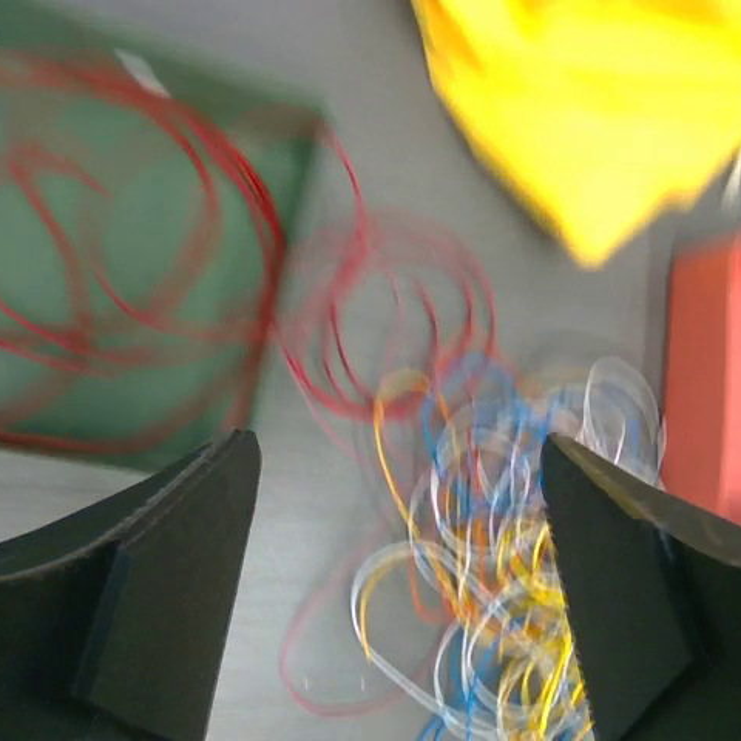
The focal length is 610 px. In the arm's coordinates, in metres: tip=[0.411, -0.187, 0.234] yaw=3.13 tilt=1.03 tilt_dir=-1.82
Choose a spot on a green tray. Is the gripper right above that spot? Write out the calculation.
Green tray: pixel (152, 212)
Where the gripper would land: (262, 443)
Offset right in the picture ~ -0.064 m
Offset up in the picture ~ 0.125 m
Picture right, in the arm's axes = (cos(yaw), sin(yaw)) = (cos(3.13), sin(3.13)) = (-1.000, 0.012)
Picture up, in the arm's axes = (-sin(yaw), cos(yaw)) = (-0.012, -1.000)
Move = offset right * picture right + offset up * picture up = -0.064 * (-1.000, 0.012) + 0.125 * (-0.012, -1.000) = (0.062, -0.126) m
Target = tip + move = (0.411, -0.187) + (0.062, -0.126) = (0.473, -0.313) m
Distance to move = sqrt(0.062**2 + (-0.126)**2) = 0.140 m
Lined up (within 0.02 m)? 0.140 >= 0.02, so no
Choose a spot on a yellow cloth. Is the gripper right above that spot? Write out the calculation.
Yellow cloth: pixel (607, 107)
Where the gripper would land: (262, 443)
Offset right in the picture ~ 0.201 m
Offset up in the picture ~ 0.213 m
Picture right, in the arm's axes = (cos(yaw), sin(yaw)) = (cos(3.13), sin(3.13)) = (-1.000, 0.012)
Picture up, in the arm's axes = (-sin(yaw), cos(yaw)) = (-0.012, -1.000)
Move = offset right * picture right + offset up * picture up = 0.201 * (-1.000, 0.012) + 0.213 * (-0.012, -1.000) = (-0.204, -0.211) m
Target = tip + move = (0.411, -0.187) + (-0.204, -0.211) = (0.207, -0.398) m
Distance to move = sqrt((-0.204)**2 + (-0.211)**2) = 0.293 m
Lined up (within 0.02 m)? 0.293 >= 0.02, so no
